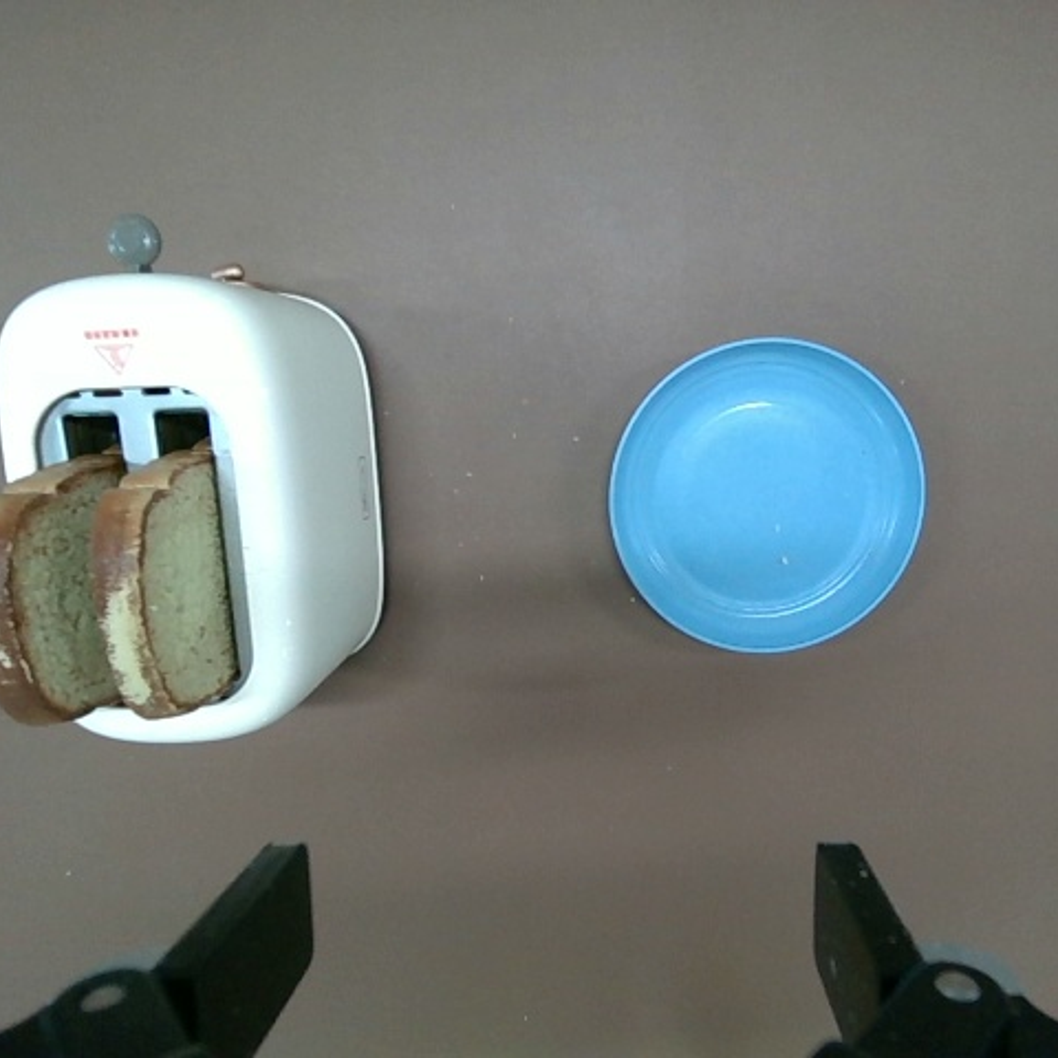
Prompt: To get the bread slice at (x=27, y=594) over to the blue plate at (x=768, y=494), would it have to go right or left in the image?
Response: right

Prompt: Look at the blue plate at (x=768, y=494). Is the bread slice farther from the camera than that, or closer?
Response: closer

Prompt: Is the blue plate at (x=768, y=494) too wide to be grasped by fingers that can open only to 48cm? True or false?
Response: false

